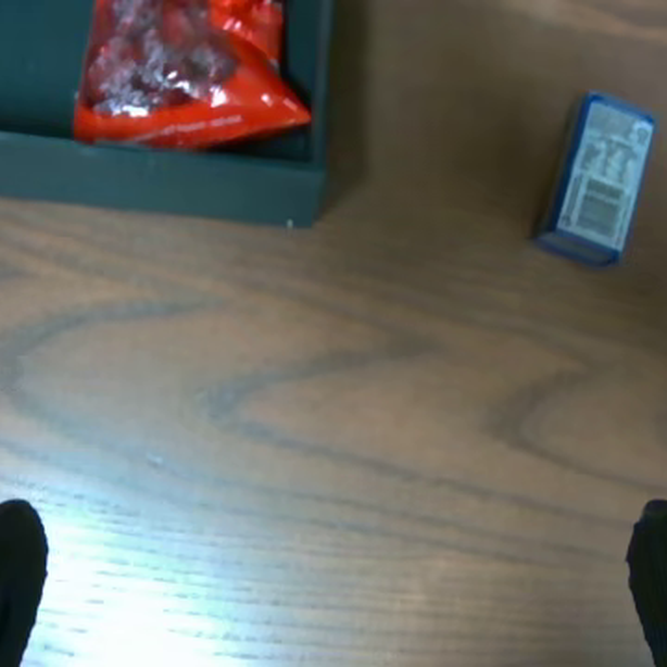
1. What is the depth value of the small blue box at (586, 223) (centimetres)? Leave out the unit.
28.5
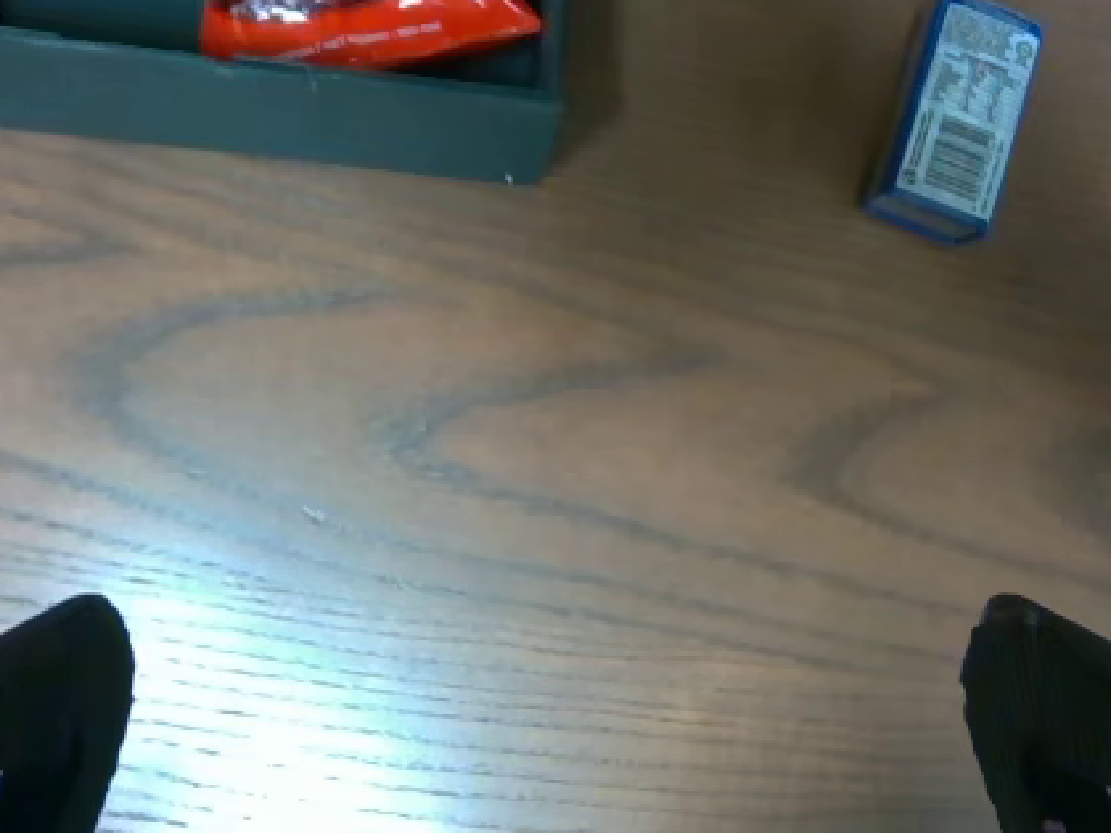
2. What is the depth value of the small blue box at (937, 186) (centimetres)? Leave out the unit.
28.0
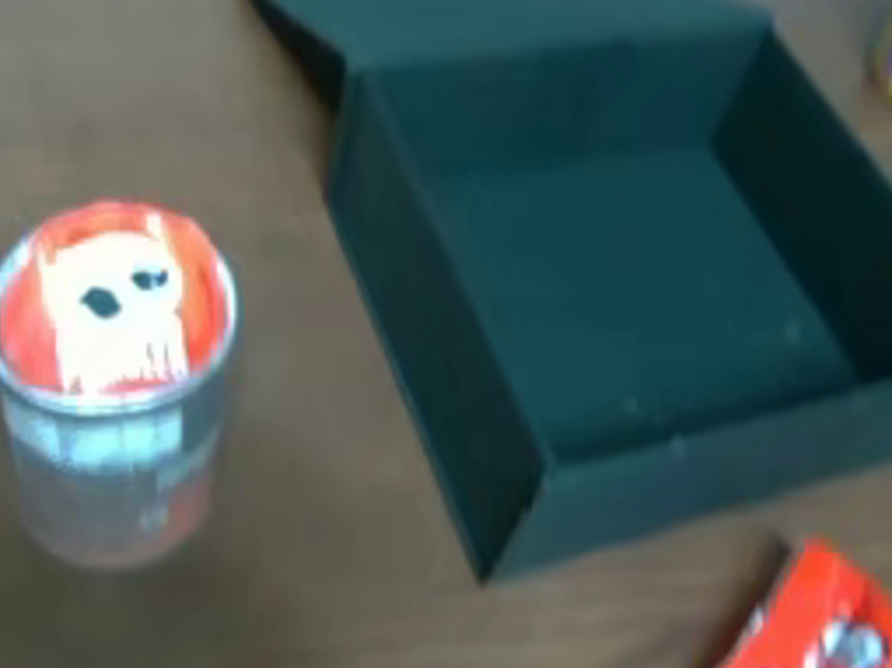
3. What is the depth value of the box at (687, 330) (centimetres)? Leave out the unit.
47.9
